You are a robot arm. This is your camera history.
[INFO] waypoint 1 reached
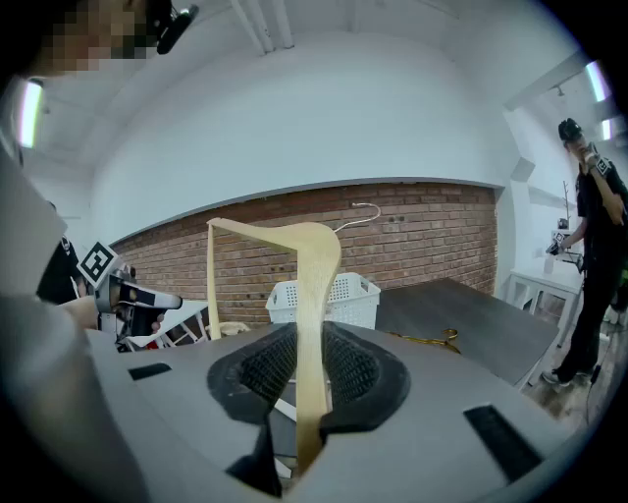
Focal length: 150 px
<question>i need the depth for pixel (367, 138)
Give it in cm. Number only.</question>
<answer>69.4</answer>
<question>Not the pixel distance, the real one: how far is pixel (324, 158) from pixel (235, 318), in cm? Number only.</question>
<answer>124.3</answer>
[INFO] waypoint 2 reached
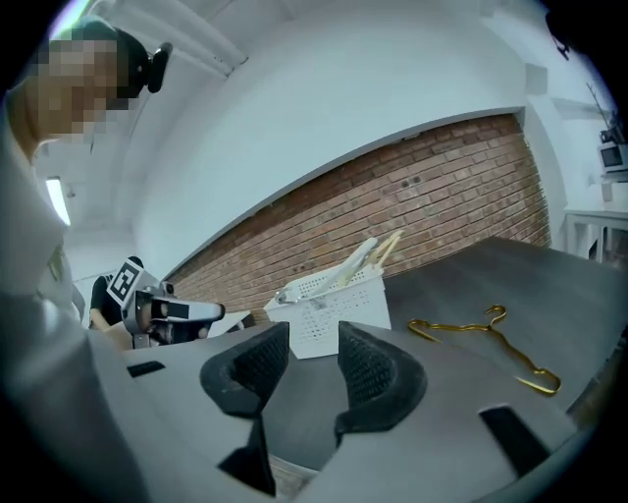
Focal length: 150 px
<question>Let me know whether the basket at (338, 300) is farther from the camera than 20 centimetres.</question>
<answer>yes</answer>
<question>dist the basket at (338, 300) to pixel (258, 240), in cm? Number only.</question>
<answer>83.2</answer>
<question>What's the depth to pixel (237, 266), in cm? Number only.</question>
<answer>114.5</answer>
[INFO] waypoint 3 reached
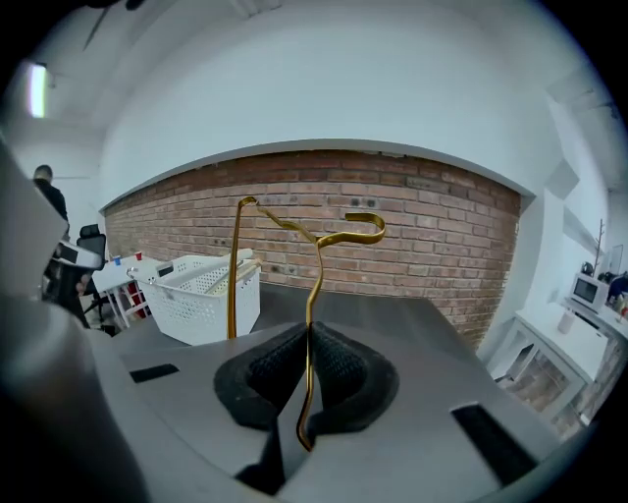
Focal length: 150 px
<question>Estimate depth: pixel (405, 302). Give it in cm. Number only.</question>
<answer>63.2</answer>
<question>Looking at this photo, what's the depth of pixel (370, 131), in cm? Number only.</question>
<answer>45.3</answer>
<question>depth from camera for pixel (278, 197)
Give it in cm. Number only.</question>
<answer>70.3</answer>
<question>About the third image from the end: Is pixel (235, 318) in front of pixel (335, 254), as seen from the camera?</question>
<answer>no</answer>
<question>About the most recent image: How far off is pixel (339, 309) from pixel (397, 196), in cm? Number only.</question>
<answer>56.6</answer>
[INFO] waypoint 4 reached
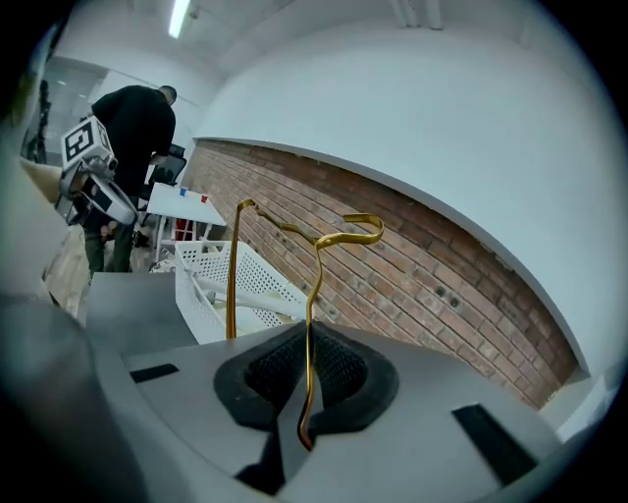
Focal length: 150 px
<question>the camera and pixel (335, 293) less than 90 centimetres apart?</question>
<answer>yes</answer>
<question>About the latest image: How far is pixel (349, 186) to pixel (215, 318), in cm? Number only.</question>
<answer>68.7</answer>
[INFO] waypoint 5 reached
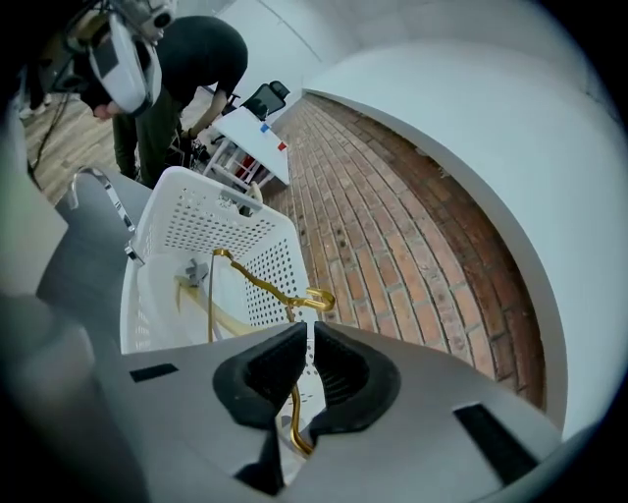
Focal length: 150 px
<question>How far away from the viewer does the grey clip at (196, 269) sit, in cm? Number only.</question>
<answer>27.0</answer>
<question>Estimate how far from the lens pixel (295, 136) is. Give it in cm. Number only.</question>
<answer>137.7</answer>
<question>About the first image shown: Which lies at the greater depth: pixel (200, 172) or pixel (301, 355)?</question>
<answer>pixel (200, 172)</answer>
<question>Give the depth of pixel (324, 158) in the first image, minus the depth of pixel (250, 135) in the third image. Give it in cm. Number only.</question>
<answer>19.5</answer>
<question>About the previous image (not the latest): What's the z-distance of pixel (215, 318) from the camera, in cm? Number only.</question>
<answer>23.9</answer>
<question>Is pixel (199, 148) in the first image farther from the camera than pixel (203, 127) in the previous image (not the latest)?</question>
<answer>no</answer>
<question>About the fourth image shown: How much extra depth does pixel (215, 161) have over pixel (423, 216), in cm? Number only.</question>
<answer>101.8</answer>
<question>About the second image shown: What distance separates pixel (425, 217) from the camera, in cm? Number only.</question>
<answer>66.6</answer>
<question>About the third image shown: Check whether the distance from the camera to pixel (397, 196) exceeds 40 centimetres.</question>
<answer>yes</answer>
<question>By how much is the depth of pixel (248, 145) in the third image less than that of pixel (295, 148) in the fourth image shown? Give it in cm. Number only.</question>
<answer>14.1</answer>
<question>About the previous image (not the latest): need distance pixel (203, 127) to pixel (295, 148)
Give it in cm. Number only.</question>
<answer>260.2</answer>
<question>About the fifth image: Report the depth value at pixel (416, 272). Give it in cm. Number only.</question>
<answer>38.7</answer>
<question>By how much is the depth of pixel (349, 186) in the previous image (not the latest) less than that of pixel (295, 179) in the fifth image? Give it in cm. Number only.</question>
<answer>36.8</answer>
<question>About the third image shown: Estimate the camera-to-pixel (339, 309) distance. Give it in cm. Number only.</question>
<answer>59.1</answer>
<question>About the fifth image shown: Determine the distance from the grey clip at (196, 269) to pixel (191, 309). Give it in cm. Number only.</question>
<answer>8.4</answer>
